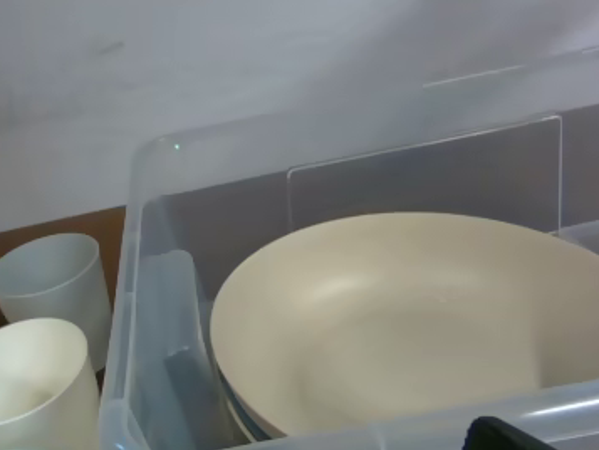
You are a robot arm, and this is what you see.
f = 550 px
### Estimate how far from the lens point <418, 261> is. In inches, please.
About 13.9 in

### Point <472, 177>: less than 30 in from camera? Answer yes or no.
Yes

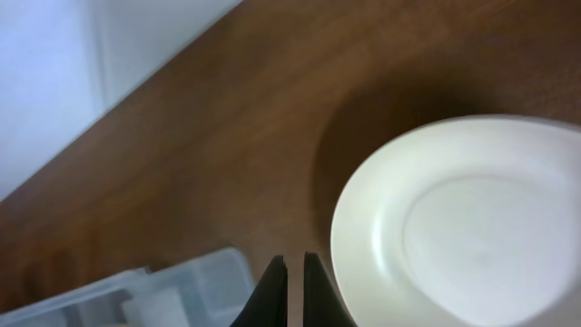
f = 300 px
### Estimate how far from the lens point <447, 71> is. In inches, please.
About 9.3 in

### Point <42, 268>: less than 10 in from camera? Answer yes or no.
No

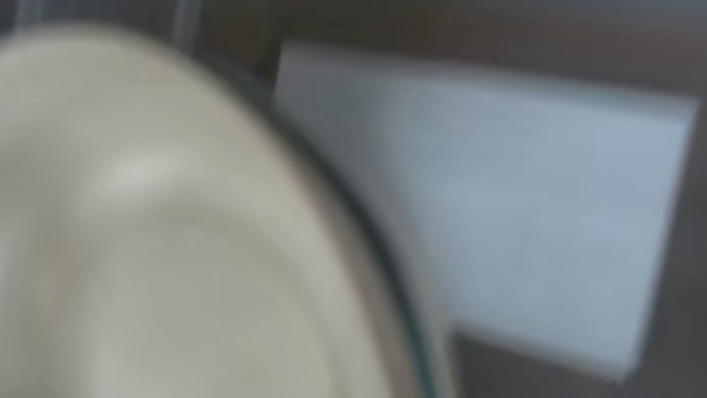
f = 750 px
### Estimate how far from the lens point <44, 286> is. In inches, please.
About 9.9 in

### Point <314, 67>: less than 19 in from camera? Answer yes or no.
Yes

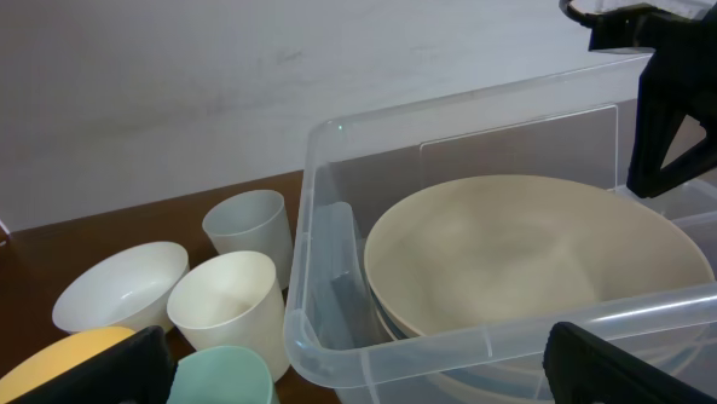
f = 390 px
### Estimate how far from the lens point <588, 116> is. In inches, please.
About 14.4 in

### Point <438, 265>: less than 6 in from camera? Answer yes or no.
No

